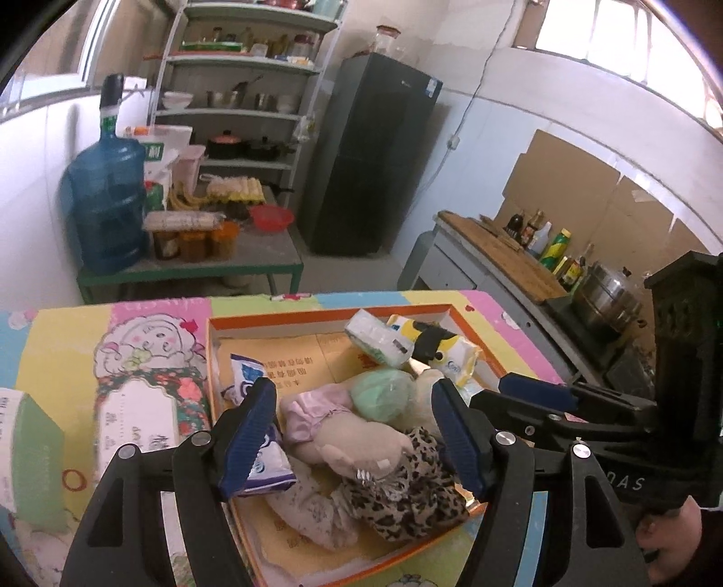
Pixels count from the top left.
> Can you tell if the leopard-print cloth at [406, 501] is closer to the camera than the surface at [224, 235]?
yes
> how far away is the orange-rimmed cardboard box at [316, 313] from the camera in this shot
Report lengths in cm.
27.4 centimetres
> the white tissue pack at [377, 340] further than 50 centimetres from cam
no
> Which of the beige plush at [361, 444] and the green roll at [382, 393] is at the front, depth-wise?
the beige plush
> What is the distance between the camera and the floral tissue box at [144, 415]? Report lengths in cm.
11.8 centimetres
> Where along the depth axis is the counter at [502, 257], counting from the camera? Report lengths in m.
0.936 metres
